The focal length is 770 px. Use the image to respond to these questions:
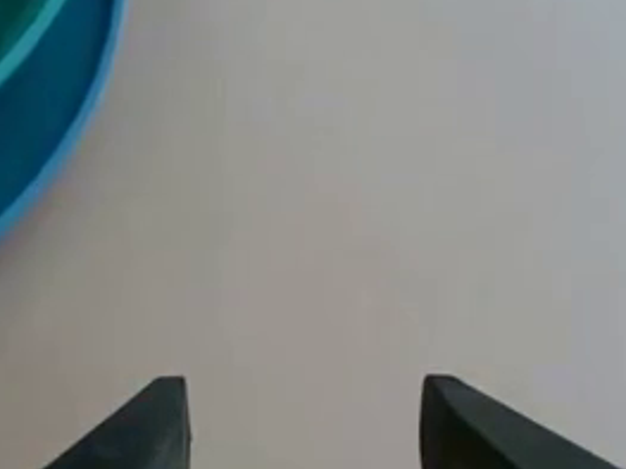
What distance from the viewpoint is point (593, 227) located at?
0.293 m

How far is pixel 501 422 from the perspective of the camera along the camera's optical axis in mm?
90

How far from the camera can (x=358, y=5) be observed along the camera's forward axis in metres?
0.279

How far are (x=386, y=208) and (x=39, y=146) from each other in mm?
113

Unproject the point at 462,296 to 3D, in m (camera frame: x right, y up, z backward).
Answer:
(0.046, -0.020, -0.246)

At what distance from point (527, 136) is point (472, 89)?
2.7 centimetres

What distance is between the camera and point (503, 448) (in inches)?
3.25

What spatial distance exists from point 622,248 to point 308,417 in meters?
0.153

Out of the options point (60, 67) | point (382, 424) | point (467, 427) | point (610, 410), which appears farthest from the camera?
point (610, 410)

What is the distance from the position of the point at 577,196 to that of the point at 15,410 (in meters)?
0.214

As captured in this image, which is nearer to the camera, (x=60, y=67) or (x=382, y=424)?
(x=60, y=67)

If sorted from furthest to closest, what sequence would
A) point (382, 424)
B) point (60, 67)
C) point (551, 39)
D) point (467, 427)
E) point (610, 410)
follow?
1. point (551, 39)
2. point (610, 410)
3. point (382, 424)
4. point (60, 67)
5. point (467, 427)

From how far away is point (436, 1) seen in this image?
11.87 inches

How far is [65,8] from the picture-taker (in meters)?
0.190

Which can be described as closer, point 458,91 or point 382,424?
point 382,424

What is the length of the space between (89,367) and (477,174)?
0.503ft

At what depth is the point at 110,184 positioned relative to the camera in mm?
201

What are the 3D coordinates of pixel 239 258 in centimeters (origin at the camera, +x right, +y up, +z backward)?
(-2.1, -0.7, -21.1)

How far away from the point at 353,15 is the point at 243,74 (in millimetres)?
57

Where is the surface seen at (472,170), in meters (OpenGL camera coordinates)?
(0.053, 0.021, -0.272)

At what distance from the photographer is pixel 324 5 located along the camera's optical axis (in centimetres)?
27.0

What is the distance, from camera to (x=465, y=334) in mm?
241

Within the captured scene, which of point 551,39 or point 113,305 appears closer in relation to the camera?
point 113,305
